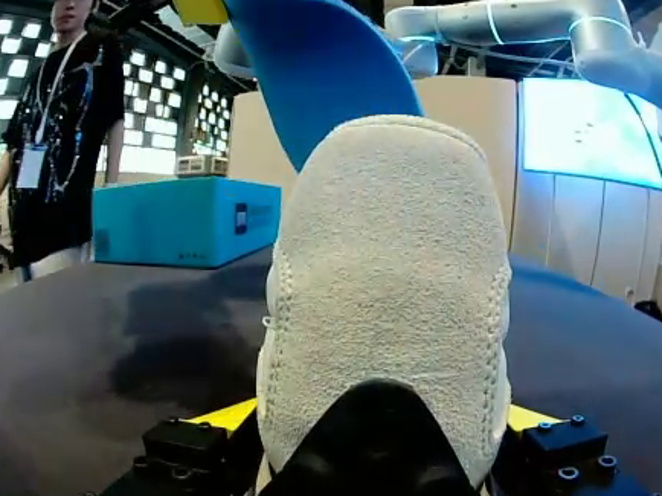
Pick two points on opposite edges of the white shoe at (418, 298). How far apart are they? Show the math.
Physical size ~ 6.9 cm
Endpoints: (268, 287), (507, 305)
Apparent size = sqrt((507 - 268)**2 + (305 - 287)**2) = 240 px
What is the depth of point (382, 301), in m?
0.079
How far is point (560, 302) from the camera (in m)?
0.390
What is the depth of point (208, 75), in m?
5.081
